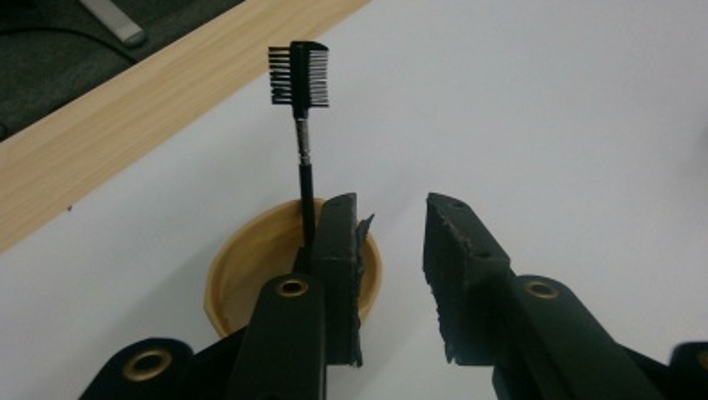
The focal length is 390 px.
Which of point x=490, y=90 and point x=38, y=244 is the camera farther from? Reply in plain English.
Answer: Seen from the camera, of point x=490, y=90 and point x=38, y=244 the further one is point x=490, y=90.
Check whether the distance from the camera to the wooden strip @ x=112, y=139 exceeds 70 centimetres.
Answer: no
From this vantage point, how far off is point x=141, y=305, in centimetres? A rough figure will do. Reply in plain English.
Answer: Along the camera's viewing axis, point x=141, y=305 is 23 centimetres out.
